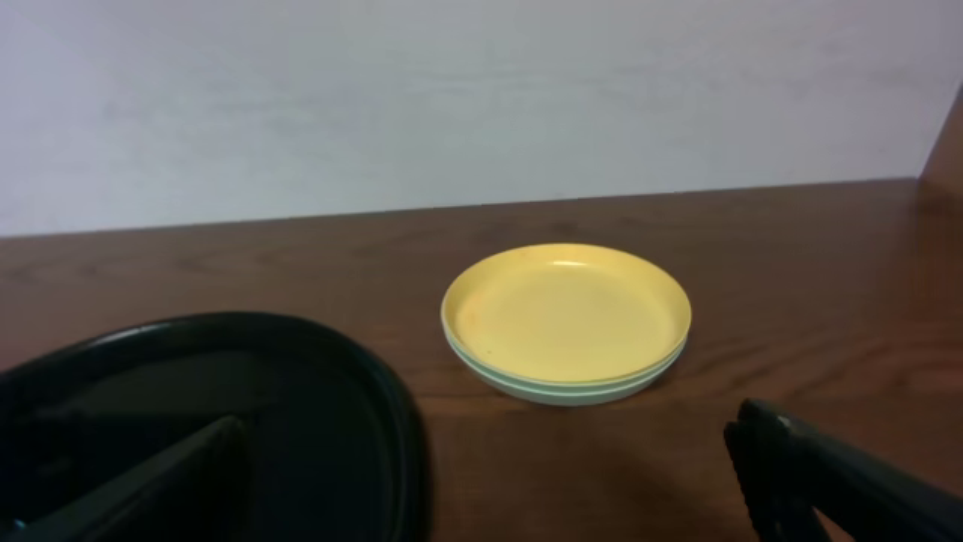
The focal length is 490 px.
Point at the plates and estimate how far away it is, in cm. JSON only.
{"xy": [565, 307], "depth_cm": 40.4}
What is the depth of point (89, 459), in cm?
30.5
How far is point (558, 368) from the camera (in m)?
0.35
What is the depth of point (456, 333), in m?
0.37
